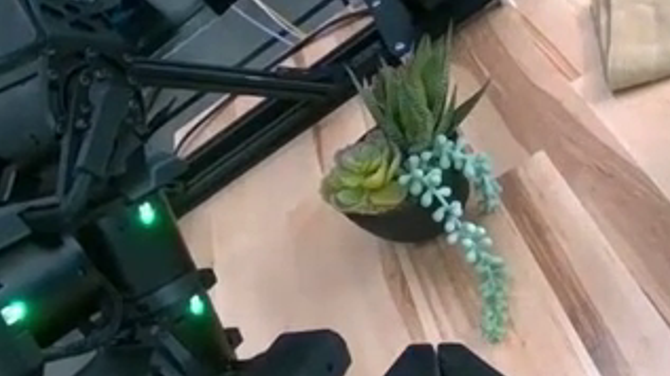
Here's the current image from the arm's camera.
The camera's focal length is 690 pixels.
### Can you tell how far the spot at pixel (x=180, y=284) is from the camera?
roughly 33.6 centimetres

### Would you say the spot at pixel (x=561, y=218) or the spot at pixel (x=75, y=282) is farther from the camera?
the spot at pixel (x=561, y=218)

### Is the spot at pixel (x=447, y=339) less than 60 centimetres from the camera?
yep

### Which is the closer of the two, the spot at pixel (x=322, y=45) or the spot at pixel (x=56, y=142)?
the spot at pixel (x=56, y=142)

